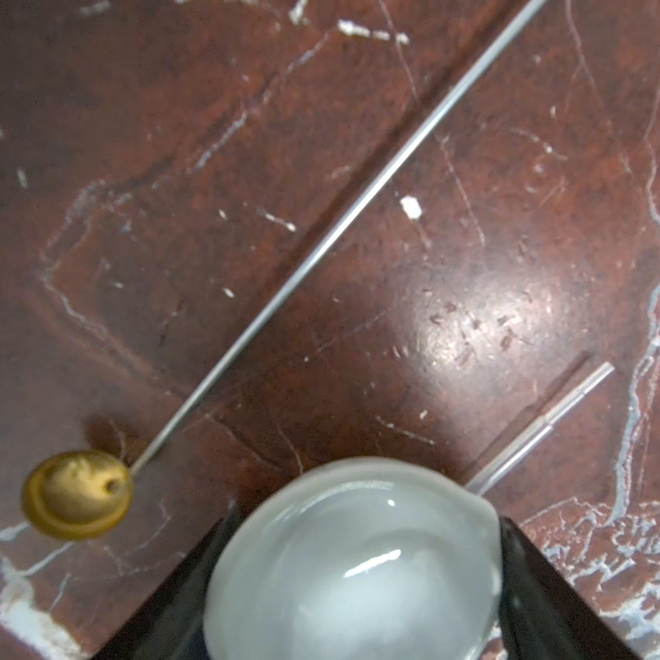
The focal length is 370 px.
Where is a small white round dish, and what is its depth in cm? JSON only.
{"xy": [353, 565], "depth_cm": 7.6}
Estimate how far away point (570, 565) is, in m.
0.122
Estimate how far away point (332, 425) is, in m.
0.094
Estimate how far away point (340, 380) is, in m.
0.091
